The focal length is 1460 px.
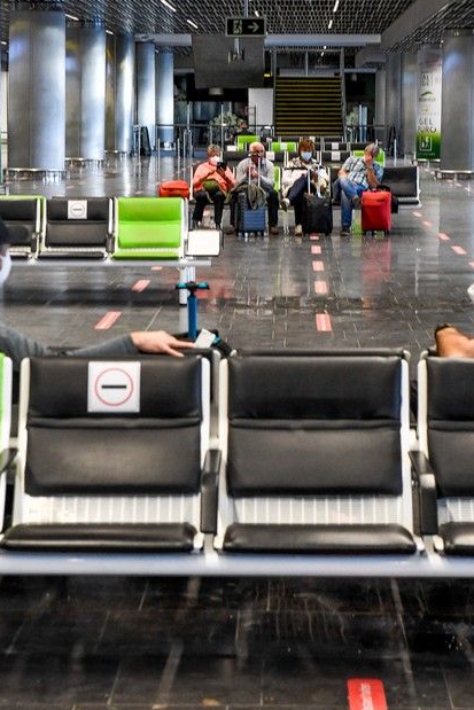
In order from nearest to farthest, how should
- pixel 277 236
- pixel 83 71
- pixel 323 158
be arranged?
pixel 277 236, pixel 323 158, pixel 83 71

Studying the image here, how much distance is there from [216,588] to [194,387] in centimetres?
94

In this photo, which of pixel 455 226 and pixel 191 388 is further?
pixel 455 226

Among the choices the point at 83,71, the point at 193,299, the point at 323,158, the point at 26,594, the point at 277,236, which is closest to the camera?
the point at 26,594

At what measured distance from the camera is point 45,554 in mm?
4826

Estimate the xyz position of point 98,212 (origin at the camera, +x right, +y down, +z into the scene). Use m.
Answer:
(-1.37, -1.41, 14.41)

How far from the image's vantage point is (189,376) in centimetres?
512

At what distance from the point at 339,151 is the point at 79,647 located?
31012 millimetres

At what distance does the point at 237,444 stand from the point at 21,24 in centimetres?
3543

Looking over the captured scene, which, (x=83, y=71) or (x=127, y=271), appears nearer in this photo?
(x=127, y=271)

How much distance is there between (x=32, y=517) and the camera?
5160 mm

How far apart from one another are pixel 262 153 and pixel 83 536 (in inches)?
701

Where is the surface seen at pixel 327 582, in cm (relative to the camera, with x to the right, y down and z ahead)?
(36, 89, 577)

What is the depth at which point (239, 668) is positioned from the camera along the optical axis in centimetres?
484

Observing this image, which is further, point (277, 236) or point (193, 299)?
point (277, 236)

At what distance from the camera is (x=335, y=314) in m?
13.5

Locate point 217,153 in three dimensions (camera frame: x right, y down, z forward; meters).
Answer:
(-0.32, -3.30, 23.73)

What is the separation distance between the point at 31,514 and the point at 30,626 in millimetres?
407

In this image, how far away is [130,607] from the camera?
544 cm

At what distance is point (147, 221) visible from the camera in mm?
14398

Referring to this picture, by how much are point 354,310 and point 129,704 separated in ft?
31.1

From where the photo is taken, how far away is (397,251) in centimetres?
1961

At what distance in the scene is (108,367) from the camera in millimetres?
5104
